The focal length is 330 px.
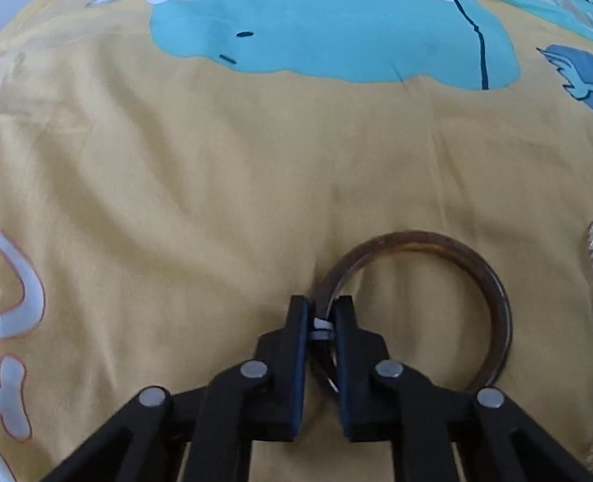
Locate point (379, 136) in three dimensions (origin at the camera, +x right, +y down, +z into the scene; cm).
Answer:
(3.9, -4.9, 14.7)

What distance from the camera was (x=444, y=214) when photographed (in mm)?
129

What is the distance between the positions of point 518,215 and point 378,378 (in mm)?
108

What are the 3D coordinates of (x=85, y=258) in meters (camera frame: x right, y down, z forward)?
(-0.095, 0.009, 0.127)

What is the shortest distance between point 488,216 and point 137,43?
0.851 ft

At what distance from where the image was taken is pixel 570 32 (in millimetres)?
220

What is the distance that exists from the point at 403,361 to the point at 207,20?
0.846 feet

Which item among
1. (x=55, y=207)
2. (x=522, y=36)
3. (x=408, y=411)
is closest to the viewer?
(x=408, y=411)

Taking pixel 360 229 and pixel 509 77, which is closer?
pixel 360 229

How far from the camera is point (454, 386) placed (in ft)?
0.33

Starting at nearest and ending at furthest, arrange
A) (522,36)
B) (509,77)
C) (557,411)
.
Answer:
(557,411)
(509,77)
(522,36)

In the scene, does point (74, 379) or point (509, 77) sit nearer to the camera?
point (74, 379)

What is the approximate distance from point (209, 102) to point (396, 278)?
0.423 ft

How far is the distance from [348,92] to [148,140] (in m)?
0.11

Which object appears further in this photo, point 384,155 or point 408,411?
point 384,155

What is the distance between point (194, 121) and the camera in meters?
0.16

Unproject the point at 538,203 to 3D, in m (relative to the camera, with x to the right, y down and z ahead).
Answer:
(0.119, -0.017, 0.131)

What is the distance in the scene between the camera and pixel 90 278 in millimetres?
124

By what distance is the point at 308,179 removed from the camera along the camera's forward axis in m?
0.14

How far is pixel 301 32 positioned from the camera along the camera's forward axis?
193 mm

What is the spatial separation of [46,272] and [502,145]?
0.778ft

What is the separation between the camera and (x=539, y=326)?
10.7cm

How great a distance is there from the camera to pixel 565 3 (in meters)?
0.28
